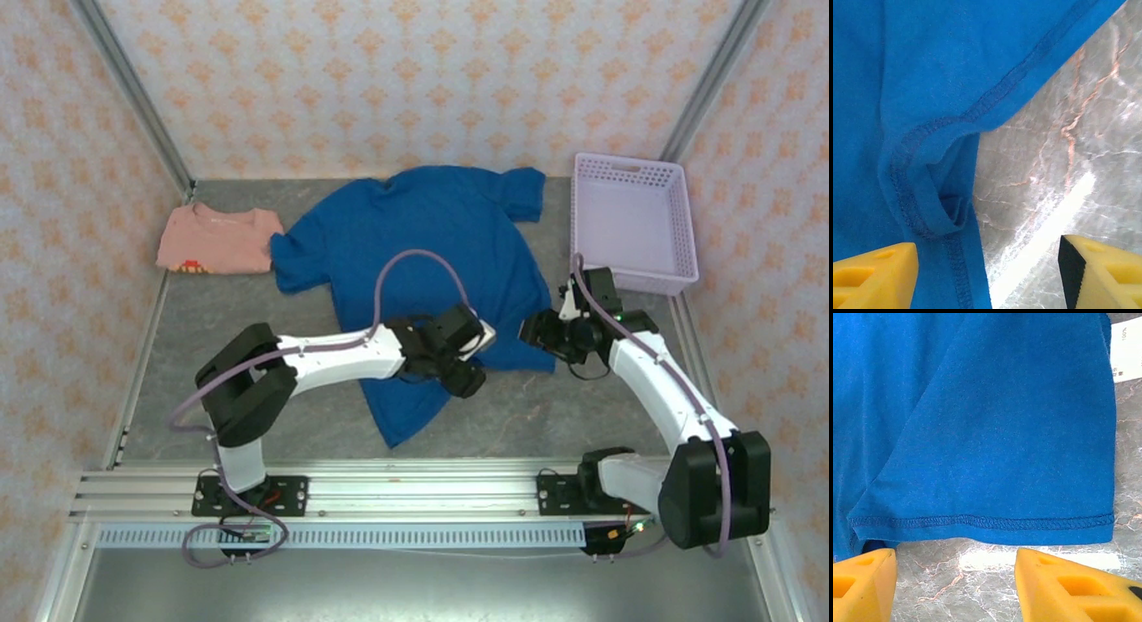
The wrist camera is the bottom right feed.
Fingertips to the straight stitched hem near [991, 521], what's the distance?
My estimate: 8.8 centimetres.

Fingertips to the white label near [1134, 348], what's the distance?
My estimate: 14.2 centimetres.

